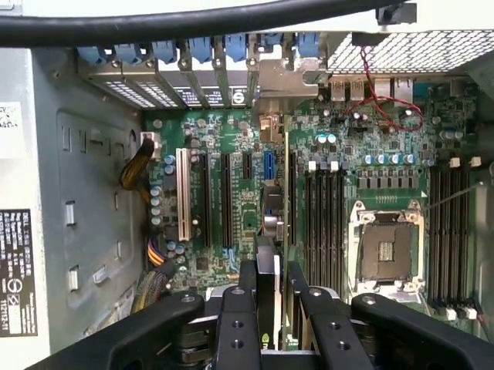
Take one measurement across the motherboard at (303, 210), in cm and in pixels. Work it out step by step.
True size ≈ 31.4 cm
Edge pixels: (149, 220), (470, 200)
Size in pixels = √((470 − 149)² + (220 − 200)²) = 322 px
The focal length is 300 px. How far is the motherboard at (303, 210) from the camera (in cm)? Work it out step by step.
Depth = focal length × true size ÷ size in pixels = 300 × 31.4 ÷ 322 = 29.3 cm
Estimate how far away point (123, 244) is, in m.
0.252
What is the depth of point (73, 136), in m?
0.179
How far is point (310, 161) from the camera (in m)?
0.278
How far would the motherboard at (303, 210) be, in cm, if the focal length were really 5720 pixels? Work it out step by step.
Depth = focal length × true size ÷ size in pixels = 5720 × 31.4 ÷ 322 = 557.8 cm
